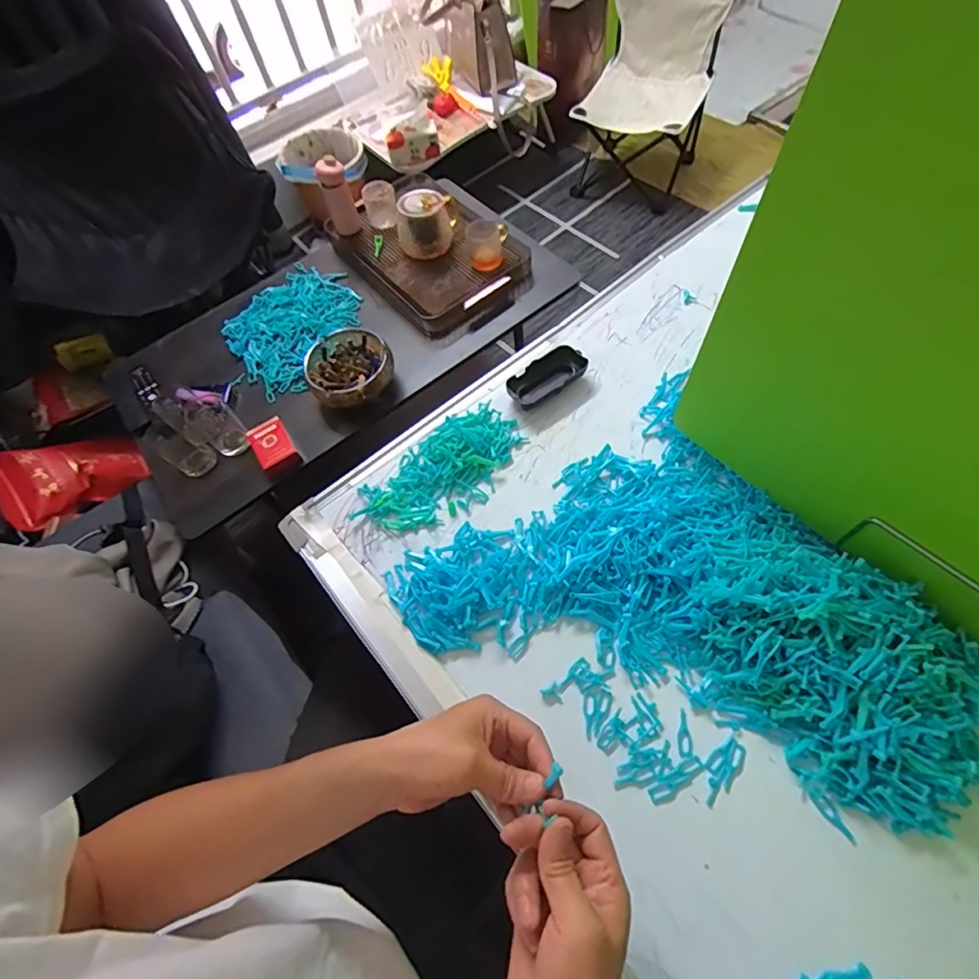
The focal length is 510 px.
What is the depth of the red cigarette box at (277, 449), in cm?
81.2
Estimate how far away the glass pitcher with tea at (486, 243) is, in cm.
91.8
